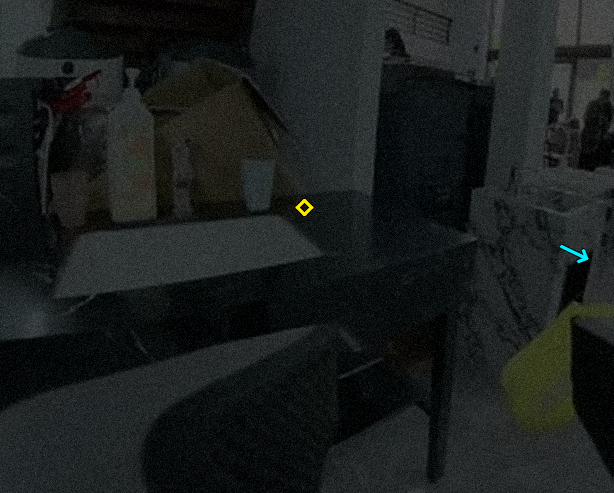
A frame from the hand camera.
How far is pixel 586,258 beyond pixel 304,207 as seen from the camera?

20 centimeters.

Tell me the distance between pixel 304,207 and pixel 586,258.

118 centimeters.

